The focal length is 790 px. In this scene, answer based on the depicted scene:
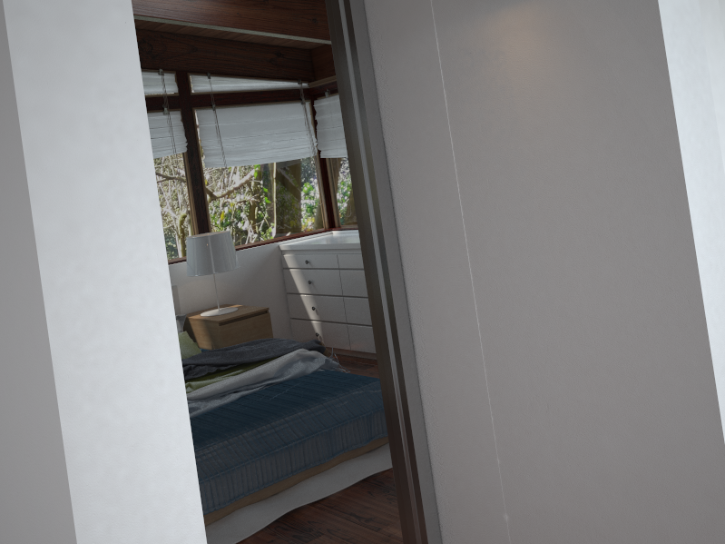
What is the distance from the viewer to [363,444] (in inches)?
161

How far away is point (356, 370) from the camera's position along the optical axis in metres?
5.82

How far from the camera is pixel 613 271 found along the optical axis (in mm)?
1610

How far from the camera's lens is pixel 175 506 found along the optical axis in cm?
100

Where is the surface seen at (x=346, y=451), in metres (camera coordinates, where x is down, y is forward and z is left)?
(0.87, 4.04, 0.08)

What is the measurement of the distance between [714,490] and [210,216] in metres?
5.27

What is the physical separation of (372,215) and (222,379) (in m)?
2.79

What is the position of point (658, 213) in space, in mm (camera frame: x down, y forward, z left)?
(-111, 1511, -556)

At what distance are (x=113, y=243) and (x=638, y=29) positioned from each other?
3.44ft

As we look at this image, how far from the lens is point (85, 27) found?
90 cm

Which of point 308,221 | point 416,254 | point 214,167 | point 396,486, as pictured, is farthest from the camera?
point 308,221

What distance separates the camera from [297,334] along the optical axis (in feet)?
22.0

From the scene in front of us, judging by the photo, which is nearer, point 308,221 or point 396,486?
point 396,486

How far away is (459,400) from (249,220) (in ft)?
15.9

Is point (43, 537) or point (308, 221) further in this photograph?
point (308, 221)

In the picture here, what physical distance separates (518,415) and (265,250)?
16.0ft

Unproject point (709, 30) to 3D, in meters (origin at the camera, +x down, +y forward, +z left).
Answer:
(-0.84, 2.71, -1.20)

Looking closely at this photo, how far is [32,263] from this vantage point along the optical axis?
2.94 ft

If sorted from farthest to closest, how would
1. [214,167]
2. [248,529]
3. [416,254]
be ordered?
[214,167] > [248,529] > [416,254]

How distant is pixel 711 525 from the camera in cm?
158

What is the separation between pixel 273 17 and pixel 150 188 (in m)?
4.48

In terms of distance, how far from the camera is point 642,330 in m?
1.59

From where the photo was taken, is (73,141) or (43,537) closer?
(73,141)
